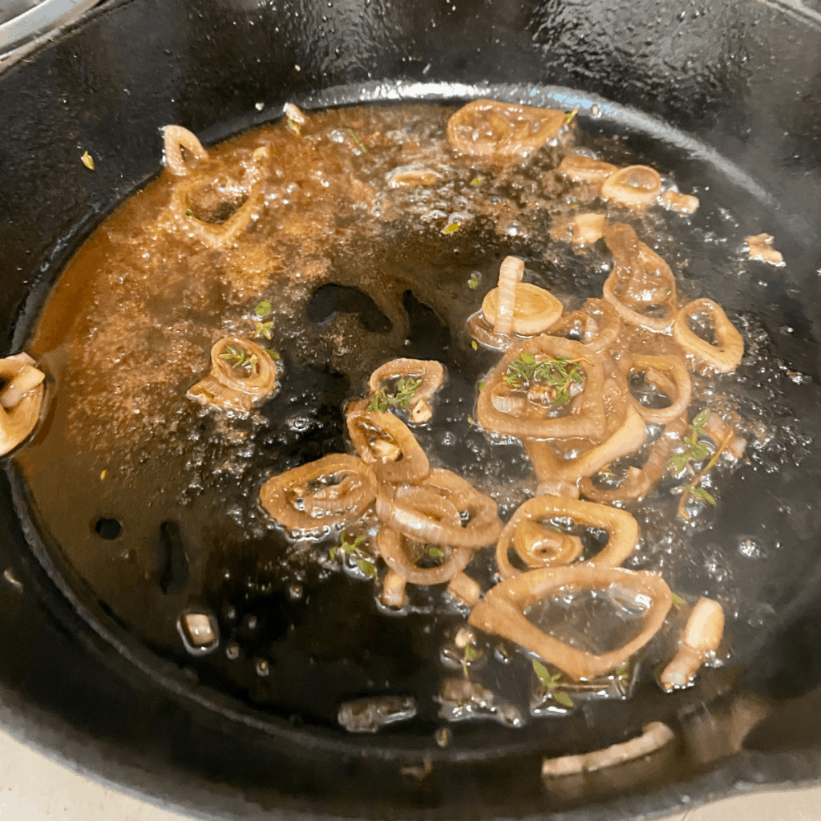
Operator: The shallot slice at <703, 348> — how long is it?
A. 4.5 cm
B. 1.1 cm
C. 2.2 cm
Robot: C
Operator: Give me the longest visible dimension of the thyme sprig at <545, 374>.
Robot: 2.0 cm
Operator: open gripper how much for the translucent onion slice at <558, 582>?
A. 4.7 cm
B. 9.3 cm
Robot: A
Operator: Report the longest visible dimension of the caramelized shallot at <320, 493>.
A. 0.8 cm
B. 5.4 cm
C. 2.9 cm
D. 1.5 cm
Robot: C
